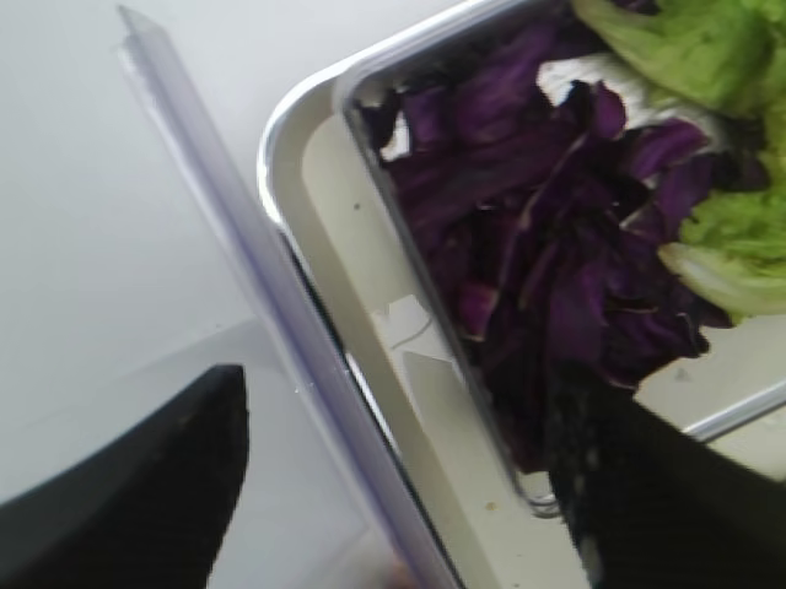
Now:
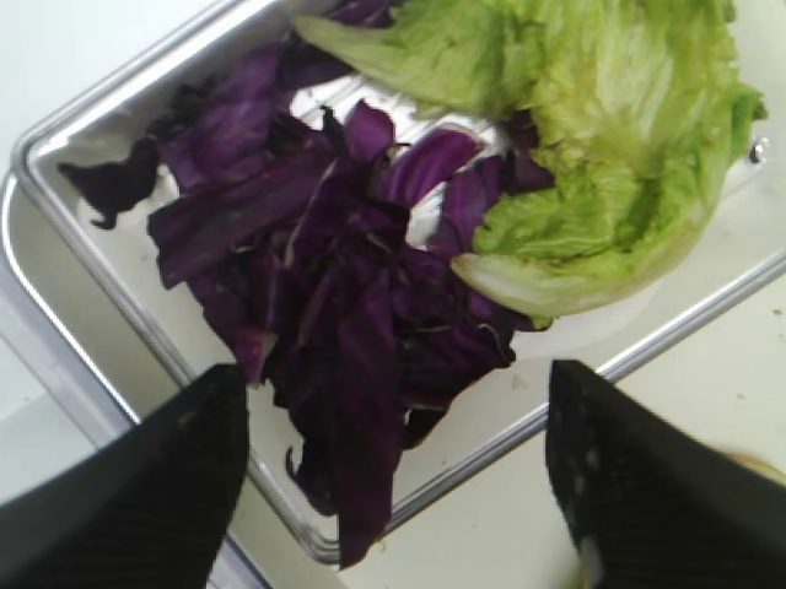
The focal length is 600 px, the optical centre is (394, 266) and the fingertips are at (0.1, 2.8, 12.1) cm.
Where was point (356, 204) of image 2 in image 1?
[584, 179]
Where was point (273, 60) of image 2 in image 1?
[551, 29]
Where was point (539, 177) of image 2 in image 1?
[760, 178]
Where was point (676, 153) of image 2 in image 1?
out of view
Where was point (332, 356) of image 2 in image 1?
[539, 322]
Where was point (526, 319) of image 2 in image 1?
[721, 314]
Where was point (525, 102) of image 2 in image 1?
[779, 104]
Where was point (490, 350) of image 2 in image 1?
[681, 339]
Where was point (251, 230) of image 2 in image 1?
[496, 190]
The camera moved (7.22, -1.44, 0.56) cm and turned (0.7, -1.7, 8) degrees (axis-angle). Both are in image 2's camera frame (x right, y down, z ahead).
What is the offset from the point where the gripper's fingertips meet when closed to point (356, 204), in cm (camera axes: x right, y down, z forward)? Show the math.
In image 1: (584, 179)
Lens distortion: small
Corrected for the turn = (584, 179) rotated by (-0.7, 1.7, -8) degrees = (590, 159)
Disparity in x = 590 - 356 = 234 px
Pixels from centre = 590 - 394 = 196 px
Depth = (focal length * move right - pixels from centre * move ahead) / disparity = (600 * 7.22 - 196 * 0.56) / 234 = (4332 - 109.76) / 234 = 4222.24 / 234 = 18.0 cm
Right of the camera = (x - centre x) * depth / focal length = (356 - 394) * 18.0 / 600 = -1.1 cm
Down from the camera = (y - centre y) * depth / focal length = (204 - 266) * 18.0 / 600 = -1.9 cm
Offset = (right, down, depth) - fingertips = (-1.1, -1.9, 18.0) - (0.1, 2.8, 12.1) = (-1.2, -4.7, 5.9) cm
Between the fingers? no
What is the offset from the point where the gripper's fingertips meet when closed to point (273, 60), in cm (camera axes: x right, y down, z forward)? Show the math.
In image 1: (551, 29)
Lens distortion: small
Corrected for the turn = (551, 29) rotated by (-0.7, 1.7, -8) degrees = (535, 15)
Disparity in x = 535 - 273 = 262 px
Pixels from centre = 535 - 394 = 141 px
Depth = (focal length * move right - pixels from centre * move ahead) / disparity = (600 * 7.22 - 141 * 0.56) / 262 = (4332 - 78.96) / 262 = 4253.04 / 262 = 16.2 cm
Right of the camera = (x - centre x) * depth / focal length = (273 - 394) * 16.2 / 600 = -3.3 cm
Down from the camera = (y - centre y) * depth / focal length = (60 - 266) * 16.2 / 600 = -5.6 cm
Offset = (right, down, depth) - fingertips = (-3.3, -5.6, 16.2) - (0.1, 2.8, 12.1) = (-3.4, -8.4, 4.1) cm
Between the fingers? no
